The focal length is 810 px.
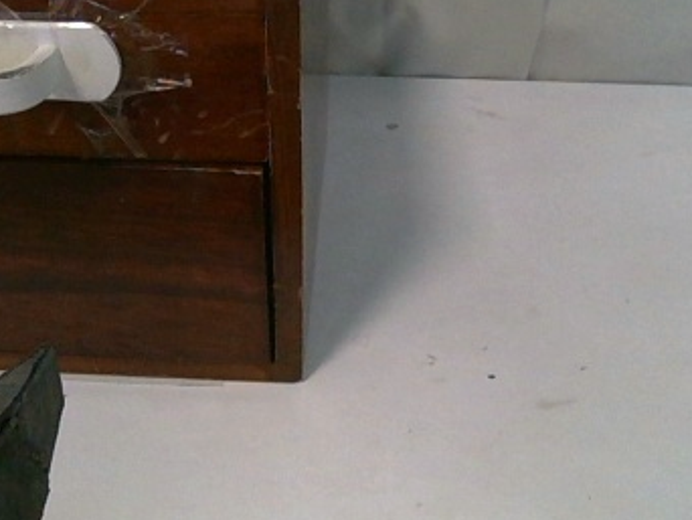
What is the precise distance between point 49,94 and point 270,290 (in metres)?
0.122

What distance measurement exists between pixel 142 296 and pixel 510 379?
0.570ft

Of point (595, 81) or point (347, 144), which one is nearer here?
point (347, 144)

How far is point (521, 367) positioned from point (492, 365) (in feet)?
0.044

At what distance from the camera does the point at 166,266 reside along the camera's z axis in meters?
0.331

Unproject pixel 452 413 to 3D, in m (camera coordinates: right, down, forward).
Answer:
(0.047, 0.068, 0.369)

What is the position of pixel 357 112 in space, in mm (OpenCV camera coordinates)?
(8, -112, 606)

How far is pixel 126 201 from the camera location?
1.022ft

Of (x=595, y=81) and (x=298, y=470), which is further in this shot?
(x=595, y=81)

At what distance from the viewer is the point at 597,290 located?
17.46 inches

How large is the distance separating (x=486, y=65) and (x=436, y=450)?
38.4 cm

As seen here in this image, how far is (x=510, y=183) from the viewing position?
0.530 meters

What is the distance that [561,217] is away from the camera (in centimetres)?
50.1

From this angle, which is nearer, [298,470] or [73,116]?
[73,116]

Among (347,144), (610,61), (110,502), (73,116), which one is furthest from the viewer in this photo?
(610,61)

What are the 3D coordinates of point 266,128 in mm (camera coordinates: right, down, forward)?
(-29, -48, 293)

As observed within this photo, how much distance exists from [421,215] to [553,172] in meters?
0.104

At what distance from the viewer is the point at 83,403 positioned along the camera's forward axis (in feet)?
1.186

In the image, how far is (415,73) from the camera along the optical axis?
653 mm

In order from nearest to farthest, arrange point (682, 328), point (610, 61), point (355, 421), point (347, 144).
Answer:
point (355, 421)
point (682, 328)
point (347, 144)
point (610, 61)

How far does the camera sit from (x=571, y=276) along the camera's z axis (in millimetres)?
455

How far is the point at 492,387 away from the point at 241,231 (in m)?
0.144

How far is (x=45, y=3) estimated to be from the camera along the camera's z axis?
26.5cm
